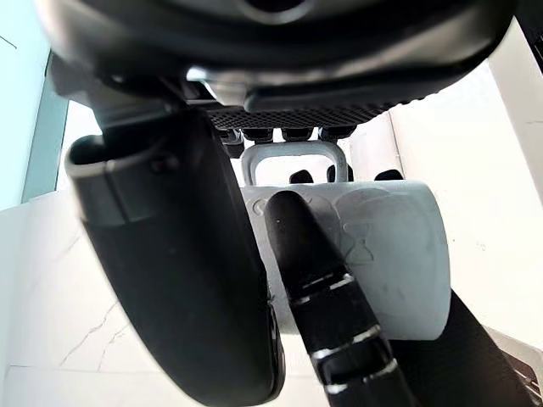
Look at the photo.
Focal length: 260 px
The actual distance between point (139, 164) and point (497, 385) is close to 123 mm.
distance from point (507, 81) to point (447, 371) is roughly 314 mm
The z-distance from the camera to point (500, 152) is 288 mm.
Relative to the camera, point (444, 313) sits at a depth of 87 mm.
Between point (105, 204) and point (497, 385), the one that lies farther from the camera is point (497, 385).
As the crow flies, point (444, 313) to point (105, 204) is 104 mm.
